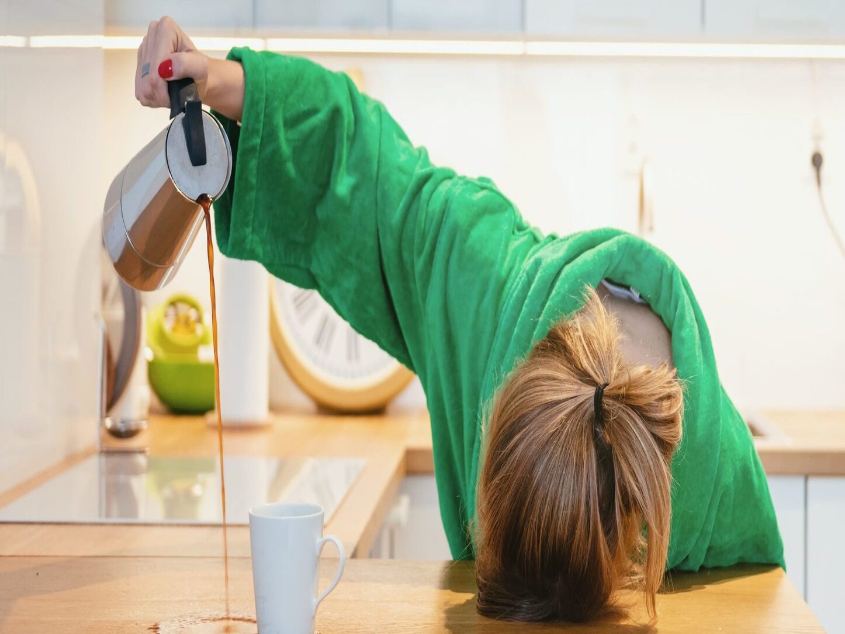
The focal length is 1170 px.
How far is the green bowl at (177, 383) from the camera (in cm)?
228.5
